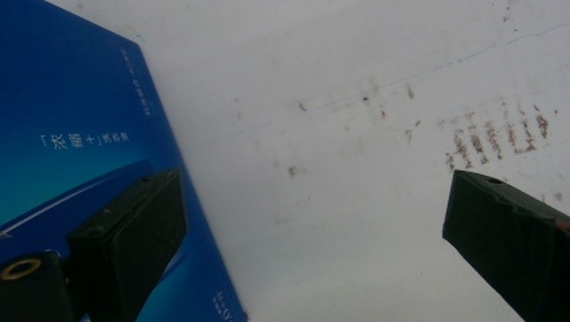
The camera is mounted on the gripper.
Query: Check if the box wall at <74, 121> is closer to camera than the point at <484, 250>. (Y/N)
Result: N
